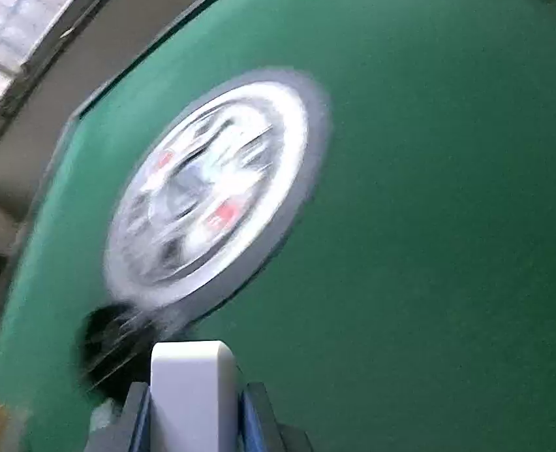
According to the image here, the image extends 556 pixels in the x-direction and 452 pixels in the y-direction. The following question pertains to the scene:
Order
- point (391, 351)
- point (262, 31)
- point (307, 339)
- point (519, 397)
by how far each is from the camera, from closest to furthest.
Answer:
point (519, 397)
point (391, 351)
point (307, 339)
point (262, 31)

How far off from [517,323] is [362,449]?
0.233 ft

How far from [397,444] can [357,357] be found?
0.126 ft

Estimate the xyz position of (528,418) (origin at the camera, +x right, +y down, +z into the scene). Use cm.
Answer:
(8.4, 5.5, 10.0)

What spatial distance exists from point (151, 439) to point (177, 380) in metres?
0.018

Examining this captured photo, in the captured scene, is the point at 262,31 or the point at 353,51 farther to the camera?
the point at 262,31

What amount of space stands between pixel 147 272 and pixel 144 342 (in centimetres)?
8.2

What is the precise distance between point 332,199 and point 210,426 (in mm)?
132

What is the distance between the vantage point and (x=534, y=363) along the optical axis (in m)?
0.108

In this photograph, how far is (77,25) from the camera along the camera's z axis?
1.173 meters

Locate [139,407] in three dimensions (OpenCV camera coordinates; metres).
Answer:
(-0.035, 0.047, 0.092)

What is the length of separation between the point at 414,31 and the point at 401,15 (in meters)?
0.026

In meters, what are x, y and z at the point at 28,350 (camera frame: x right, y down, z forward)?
(-0.257, 0.124, 0.343)

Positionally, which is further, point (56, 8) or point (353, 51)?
point (56, 8)

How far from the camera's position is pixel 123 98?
1.828 ft

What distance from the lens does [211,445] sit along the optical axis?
0.295 feet

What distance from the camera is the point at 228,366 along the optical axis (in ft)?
0.349

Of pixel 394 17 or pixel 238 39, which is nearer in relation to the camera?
pixel 394 17

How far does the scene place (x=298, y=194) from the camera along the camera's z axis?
0.705 feet

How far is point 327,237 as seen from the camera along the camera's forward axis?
0.190 m

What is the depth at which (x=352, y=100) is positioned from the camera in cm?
22.9

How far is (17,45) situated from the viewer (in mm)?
1326

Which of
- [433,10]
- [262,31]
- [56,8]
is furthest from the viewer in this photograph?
[56,8]
